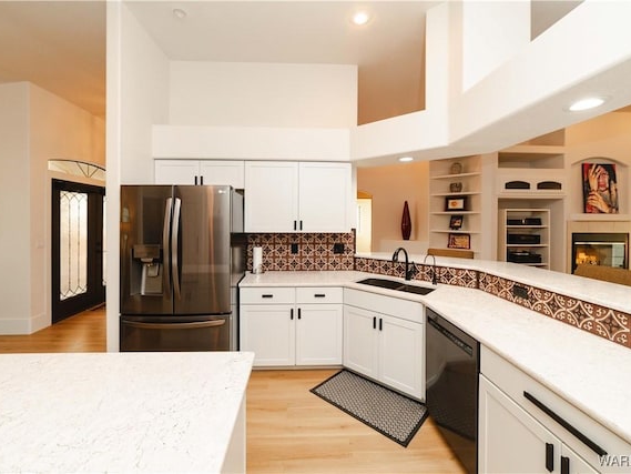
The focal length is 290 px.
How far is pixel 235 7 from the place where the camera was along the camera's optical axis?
2.51m

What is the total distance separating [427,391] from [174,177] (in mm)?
3064

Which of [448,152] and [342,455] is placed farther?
[448,152]

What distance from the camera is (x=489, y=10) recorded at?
2.26 metres

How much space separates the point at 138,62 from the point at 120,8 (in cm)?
39

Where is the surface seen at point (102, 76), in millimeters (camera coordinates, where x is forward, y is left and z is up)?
(3585, 2739, 2063)

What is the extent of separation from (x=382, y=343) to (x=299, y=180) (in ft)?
5.97

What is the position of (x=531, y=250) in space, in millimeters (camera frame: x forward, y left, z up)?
(4921, -3578, -221)

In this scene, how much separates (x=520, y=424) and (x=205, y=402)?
4.19ft

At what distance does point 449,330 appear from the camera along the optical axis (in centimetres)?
185

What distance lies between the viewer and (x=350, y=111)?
3.53m

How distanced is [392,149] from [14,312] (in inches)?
204

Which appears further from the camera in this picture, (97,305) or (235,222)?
(97,305)

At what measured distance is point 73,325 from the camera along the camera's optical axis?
160 inches

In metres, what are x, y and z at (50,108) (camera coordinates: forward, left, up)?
(4.01, 3.84, 1.86)

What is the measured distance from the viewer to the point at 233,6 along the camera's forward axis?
8.20 ft

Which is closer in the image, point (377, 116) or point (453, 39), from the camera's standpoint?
point (453, 39)

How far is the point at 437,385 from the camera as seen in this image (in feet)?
6.65

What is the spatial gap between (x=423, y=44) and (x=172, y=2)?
2.49m

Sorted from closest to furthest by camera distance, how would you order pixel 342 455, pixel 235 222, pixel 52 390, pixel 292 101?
1. pixel 52 390
2. pixel 342 455
3. pixel 235 222
4. pixel 292 101

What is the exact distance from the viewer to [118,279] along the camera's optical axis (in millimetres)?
2267

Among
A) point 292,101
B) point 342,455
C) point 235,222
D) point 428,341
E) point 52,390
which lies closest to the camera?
point 52,390

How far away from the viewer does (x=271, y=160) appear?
10.1ft
